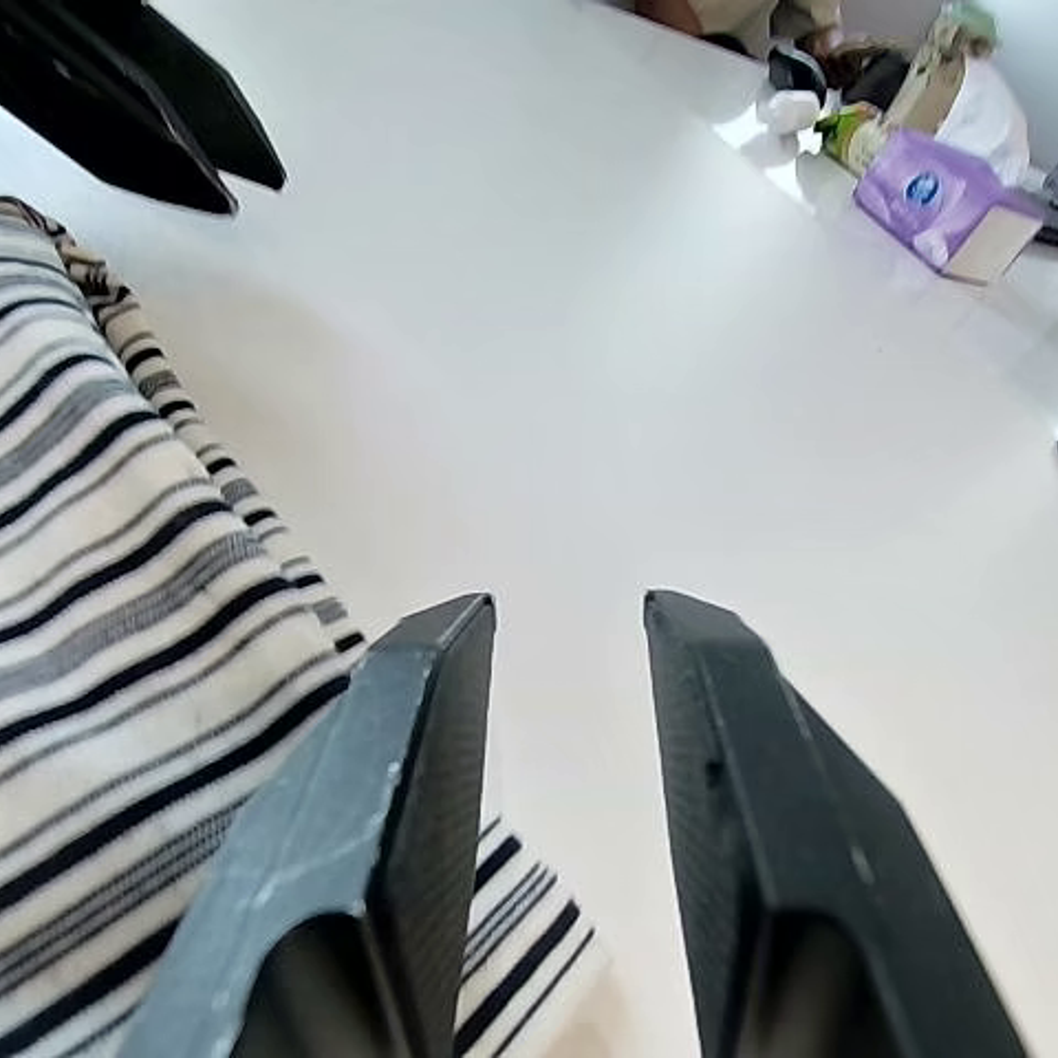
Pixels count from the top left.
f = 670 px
the striped cloth distance from lens:
13.8 cm.
the purple pack span:
16.1 cm.
est. distance the striped cloth at pixel (113, 640) to the purple pack at pixel (937, 197):
71.1 cm.
